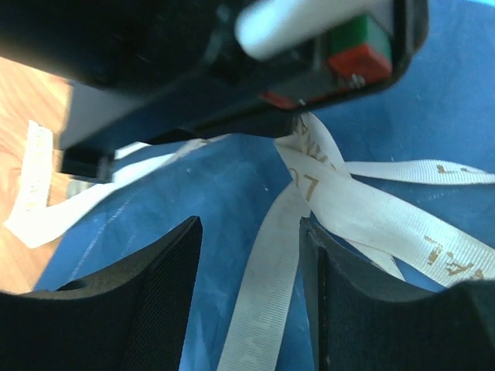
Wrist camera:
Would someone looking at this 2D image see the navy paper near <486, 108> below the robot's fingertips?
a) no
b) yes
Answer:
a
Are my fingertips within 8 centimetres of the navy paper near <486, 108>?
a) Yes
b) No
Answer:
b
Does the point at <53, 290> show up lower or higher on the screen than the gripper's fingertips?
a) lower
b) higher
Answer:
a
